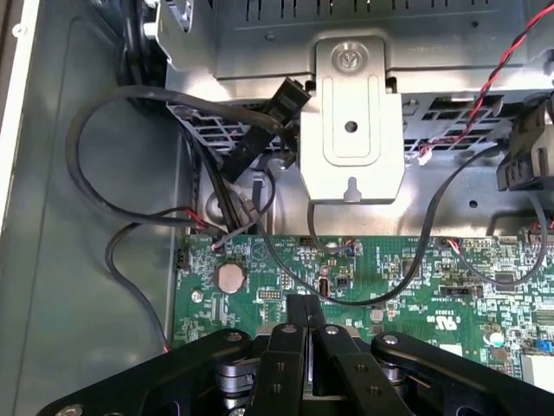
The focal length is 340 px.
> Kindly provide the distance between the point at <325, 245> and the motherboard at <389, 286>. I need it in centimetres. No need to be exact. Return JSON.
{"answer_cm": 5}
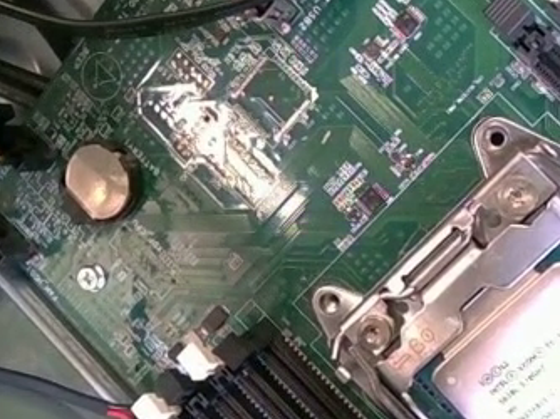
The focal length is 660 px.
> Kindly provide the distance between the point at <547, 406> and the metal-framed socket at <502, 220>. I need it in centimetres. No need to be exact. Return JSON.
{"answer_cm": 4}
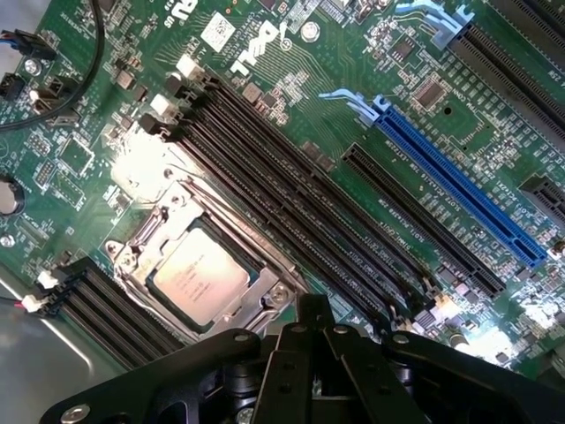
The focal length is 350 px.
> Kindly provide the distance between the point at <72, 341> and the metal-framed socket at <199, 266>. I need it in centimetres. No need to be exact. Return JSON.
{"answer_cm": 10}
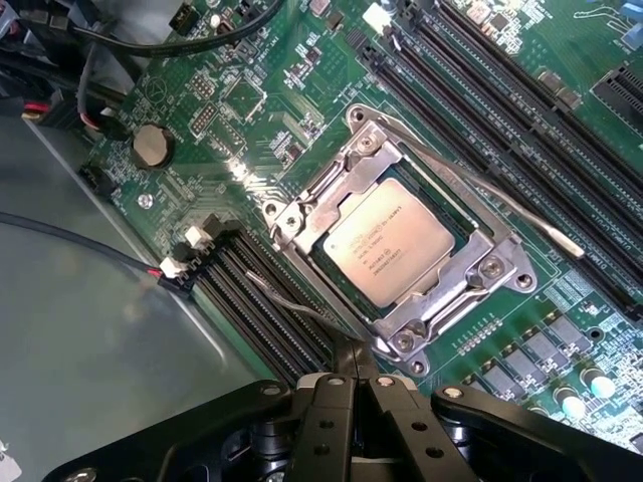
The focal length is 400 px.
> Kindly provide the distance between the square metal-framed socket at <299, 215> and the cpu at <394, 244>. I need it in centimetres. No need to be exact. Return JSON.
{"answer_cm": 4}
